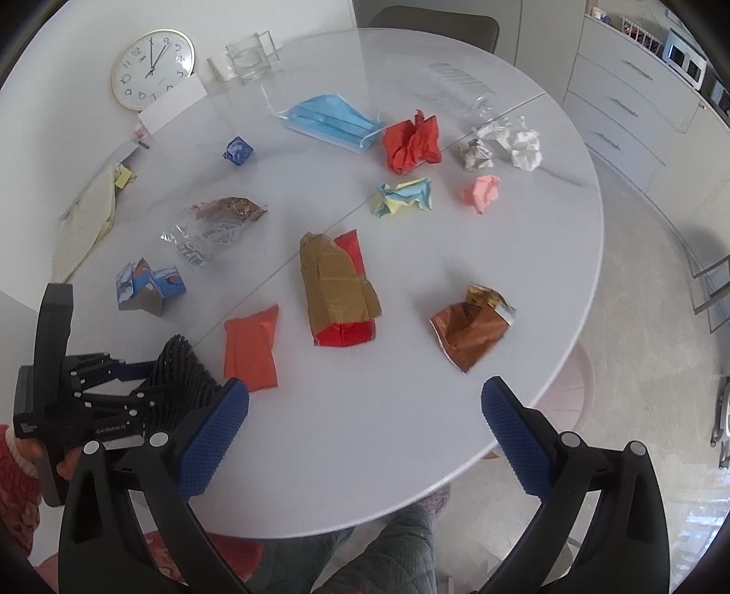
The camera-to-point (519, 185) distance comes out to 259 millimeters.
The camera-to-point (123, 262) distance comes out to 313 millimeters.
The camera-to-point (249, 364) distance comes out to 204 millimeters.
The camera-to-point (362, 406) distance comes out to 204 millimeters.
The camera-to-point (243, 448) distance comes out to 202 millimeters.
